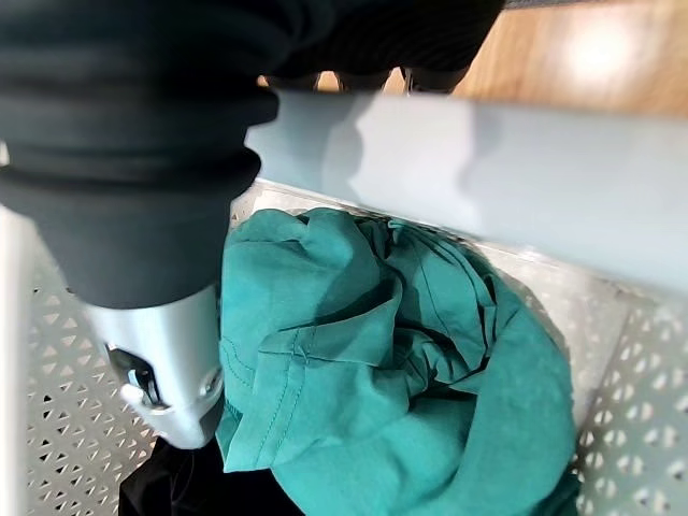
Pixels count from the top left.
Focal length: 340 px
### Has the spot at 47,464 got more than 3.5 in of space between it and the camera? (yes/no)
yes

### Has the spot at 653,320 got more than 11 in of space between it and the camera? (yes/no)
no

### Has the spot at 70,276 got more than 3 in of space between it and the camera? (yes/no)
no

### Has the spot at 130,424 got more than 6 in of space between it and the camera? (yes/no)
yes

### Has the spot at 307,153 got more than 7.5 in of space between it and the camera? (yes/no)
no

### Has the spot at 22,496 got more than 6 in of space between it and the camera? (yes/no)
yes

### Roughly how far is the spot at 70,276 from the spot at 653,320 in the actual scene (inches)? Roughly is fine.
7 in

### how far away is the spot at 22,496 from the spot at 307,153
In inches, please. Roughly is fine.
11 in

